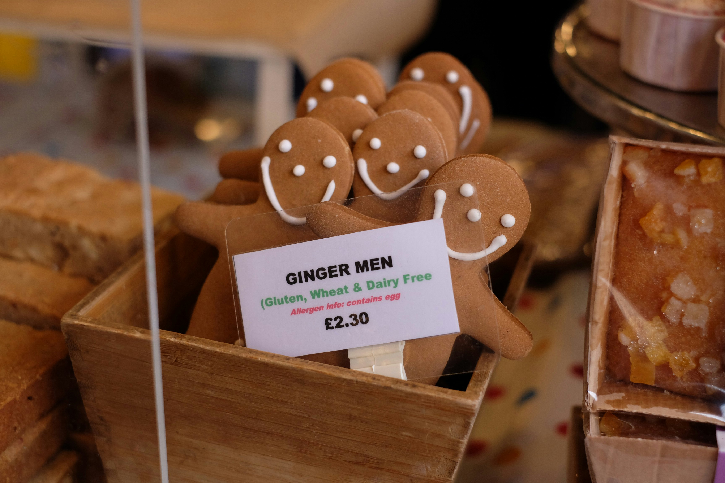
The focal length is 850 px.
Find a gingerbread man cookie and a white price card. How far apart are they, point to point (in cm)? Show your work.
Gingerbread man cookie: pixel (286, 193), depth ≈ 37.4 cm
White price card: pixel (349, 290), depth ≈ 35.3 cm
Gap across the image ≈ 5.0 cm
Depth gap = 37.4 - 35.3 = 2.1 cm
Total distance = sqrt(gap across the image^2 + depth gap^2) = sqrt(5.0^2 + 2.1^2) = 5.4 cm
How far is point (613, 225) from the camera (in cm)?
34.9
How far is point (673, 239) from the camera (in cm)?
34.8
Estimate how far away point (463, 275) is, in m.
0.353
